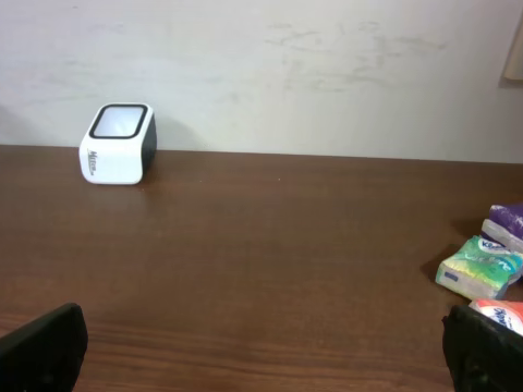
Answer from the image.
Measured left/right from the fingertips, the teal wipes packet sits 20.0cm to the right.
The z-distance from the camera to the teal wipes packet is 31.7cm.
